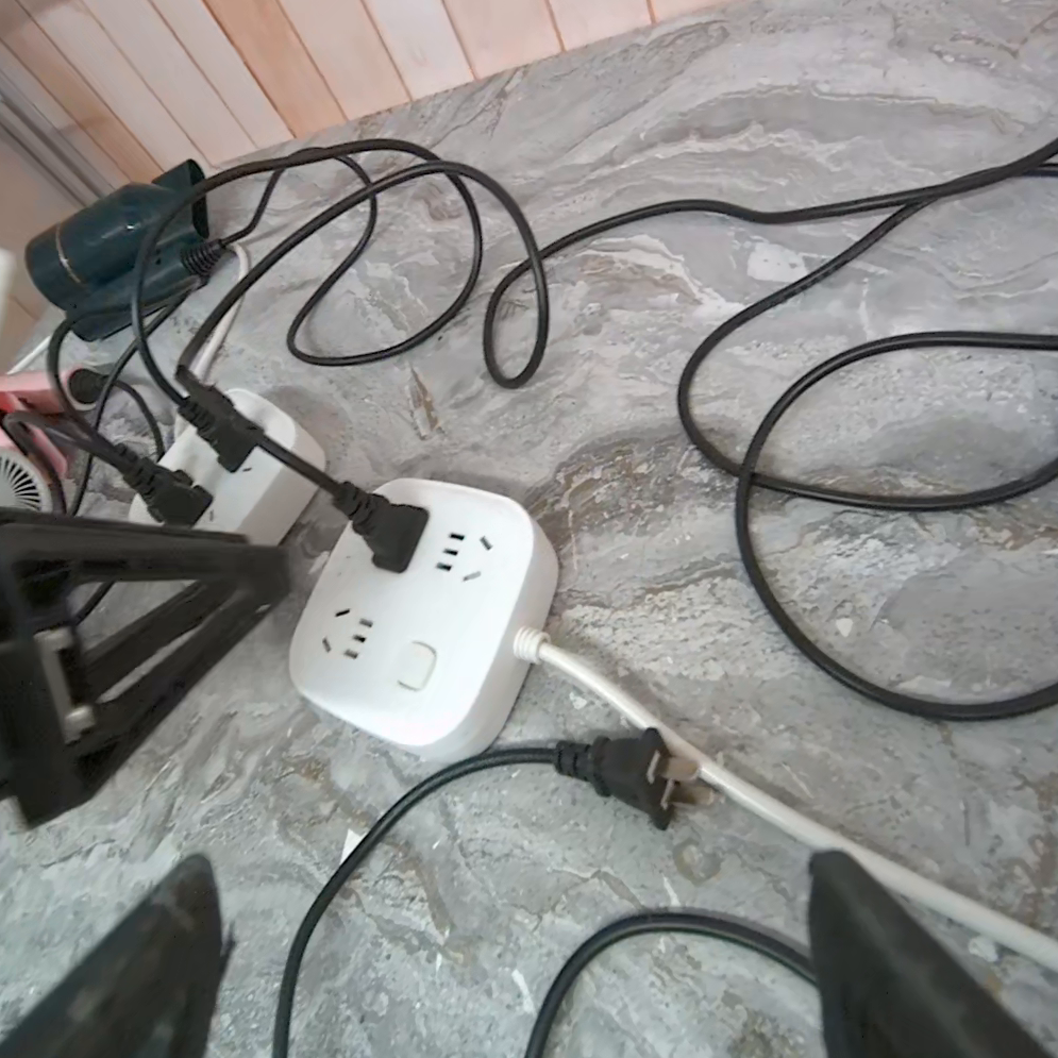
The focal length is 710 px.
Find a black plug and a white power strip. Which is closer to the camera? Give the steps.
Black plug: pixel (635, 770), depth ≈ 22.2 cm
White power strip: pixel (407, 664), depth ≈ 27.2 cm
Compare the depths: 22.2 < 27.2
Answer: black plug
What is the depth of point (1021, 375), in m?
0.25
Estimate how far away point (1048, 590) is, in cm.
21.8
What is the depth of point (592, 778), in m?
0.23
